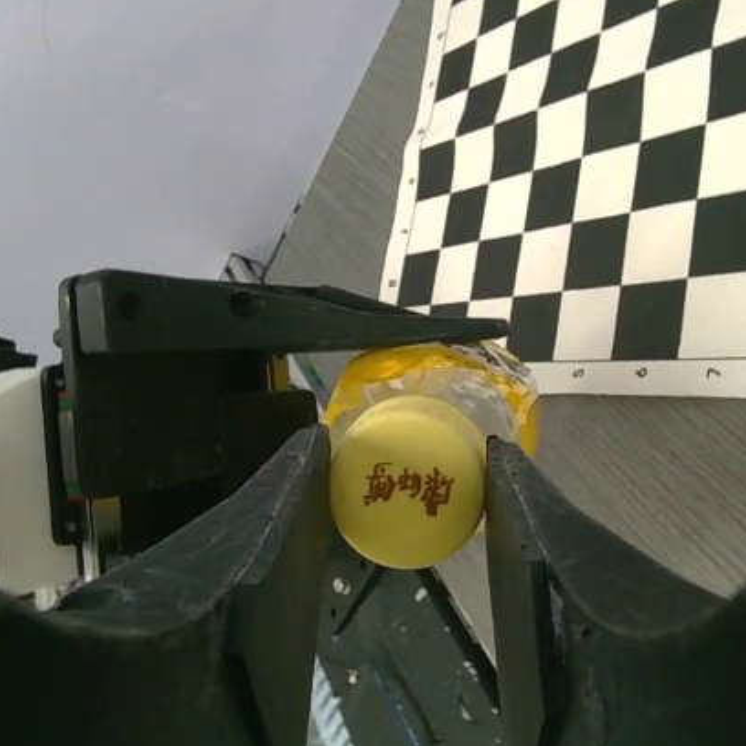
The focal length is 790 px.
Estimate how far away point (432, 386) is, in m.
0.200
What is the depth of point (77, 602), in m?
0.074
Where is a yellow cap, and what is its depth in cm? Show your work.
Position in the image: (410, 452)
Endpoints: (408, 395), (408, 567)
Span in the image = 567 - 395 = 172 px
Physical span: about 3.1 cm
Depth = focal length * physical span / span in the image = 790 * 3.1 / 172 = 14.2 cm
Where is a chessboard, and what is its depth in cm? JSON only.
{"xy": [662, 187], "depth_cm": 37.0}
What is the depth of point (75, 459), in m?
0.208
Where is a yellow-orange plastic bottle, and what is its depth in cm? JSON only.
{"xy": [421, 377], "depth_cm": 21.0}
